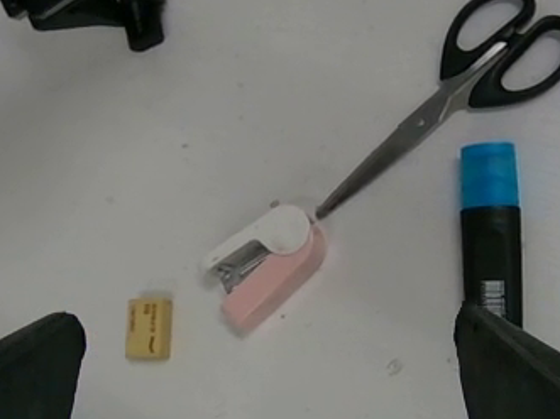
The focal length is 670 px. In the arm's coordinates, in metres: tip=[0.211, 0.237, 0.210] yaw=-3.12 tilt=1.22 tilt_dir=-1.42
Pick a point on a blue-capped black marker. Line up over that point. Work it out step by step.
Blue-capped black marker: at (488, 198)
Where the gripper would land: (413, 394)
Offset right in the image ≈ 0.045 m
Offset up in the image ≈ 0.085 m
Image right, in the arm's axes = (cos(yaw), sin(yaw)) = (cos(-3.12), sin(-3.12)) = (-1.000, -0.022)
Image up, in the arm's axes = (-sin(yaw), cos(yaw)) = (0.022, -1.000)
Move = offset right × image right + offset up × image up = 0.045 × (-1.000, -0.022) + 0.085 × (0.022, -1.000) = (-0.043, -0.086) m
Goal = tip + move = (0.211, 0.237) + (-0.043, -0.086) = (0.168, 0.151) m
Distance to move = √((-0.043)² + (-0.086)²) = 0.096 m
Lined up already (within 0.02 m)? 0.096 ≥ 0.02, so no
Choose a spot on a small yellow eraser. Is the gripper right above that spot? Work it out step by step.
Small yellow eraser: at (149, 313)
Where the gripper would land: (413, 394)
Offset right in the image ≈ -0.137 m
Offset up in the image ≈ 0.048 m
Image right, in the arm's axes = (cos(yaw), sin(yaw)) = (cos(-3.12), sin(-3.12)) = (-1.000, -0.022)
Image up, in the arm's axes = (-sin(yaw), cos(yaw)) = (0.022, -1.000)
Move = offset right × image right + offset up × image up = -0.137 × (-1.000, -0.022) + 0.048 × (0.022, -1.000) = (0.138, -0.045) m
Goal = tip + move = (0.211, 0.237) + (0.138, -0.045) = (0.349, 0.192) m
Distance to move = √(0.138² + (-0.045)²) = 0.145 m
Lined up (within 0.02 m)? 0.145 ≥ 0.02, so no
